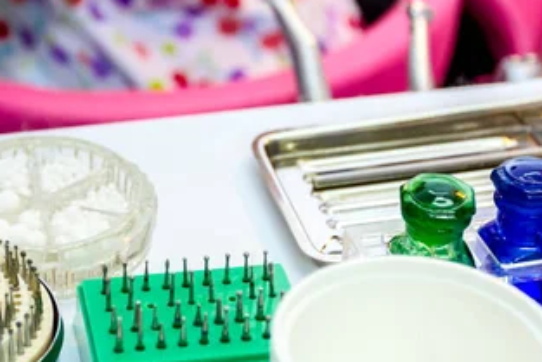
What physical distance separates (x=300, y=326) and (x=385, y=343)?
40 millimetres

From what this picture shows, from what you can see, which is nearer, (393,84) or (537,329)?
(537,329)

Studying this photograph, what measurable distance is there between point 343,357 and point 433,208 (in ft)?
0.27

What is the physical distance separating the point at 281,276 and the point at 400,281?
71 mm

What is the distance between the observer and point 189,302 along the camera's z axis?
485 millimetres

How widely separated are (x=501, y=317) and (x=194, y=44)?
51 centimetres

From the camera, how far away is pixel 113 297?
0.49 metres

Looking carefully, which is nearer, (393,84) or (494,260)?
(494,260)

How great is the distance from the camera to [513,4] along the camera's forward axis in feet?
3.31

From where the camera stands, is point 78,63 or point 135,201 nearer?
point 135,201

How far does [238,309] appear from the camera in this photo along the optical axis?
48cm

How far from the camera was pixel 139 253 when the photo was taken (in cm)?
55

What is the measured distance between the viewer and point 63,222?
1.78 ft

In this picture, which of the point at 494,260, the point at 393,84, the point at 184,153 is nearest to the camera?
the point at 494,260

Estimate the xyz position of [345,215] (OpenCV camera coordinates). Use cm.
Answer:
(4, 2, 58)

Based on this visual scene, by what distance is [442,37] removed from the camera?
881 mm

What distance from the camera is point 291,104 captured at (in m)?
0.69

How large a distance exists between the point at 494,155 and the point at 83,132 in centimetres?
22

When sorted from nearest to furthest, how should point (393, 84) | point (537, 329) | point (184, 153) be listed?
point (537, 329) < point (184, 153) < point (393, 84)

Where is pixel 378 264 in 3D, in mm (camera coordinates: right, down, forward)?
(39, 30, 445)

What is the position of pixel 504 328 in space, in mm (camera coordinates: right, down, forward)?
(83, 52, 434)

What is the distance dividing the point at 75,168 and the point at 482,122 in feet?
0.74

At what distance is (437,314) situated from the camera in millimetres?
446
